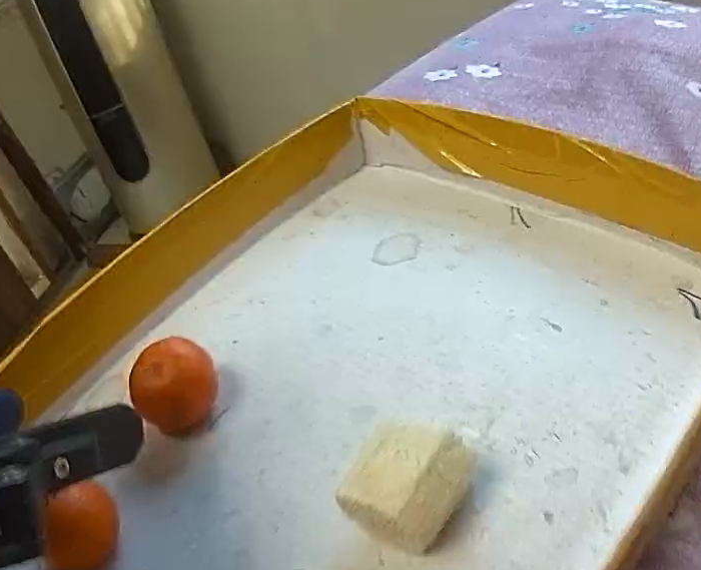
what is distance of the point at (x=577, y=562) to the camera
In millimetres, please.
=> around 155 millimeters
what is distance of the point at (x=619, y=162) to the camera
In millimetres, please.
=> around 242 millimeters
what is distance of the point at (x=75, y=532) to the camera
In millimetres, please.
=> around 181 millimeters
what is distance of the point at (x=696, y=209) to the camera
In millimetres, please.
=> around 221 millimeters
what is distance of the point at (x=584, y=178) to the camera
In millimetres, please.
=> around 258 millimeters
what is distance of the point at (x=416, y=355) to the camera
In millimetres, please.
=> around 232 millimeters
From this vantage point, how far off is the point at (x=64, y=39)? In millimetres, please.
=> around 1531 millimeters
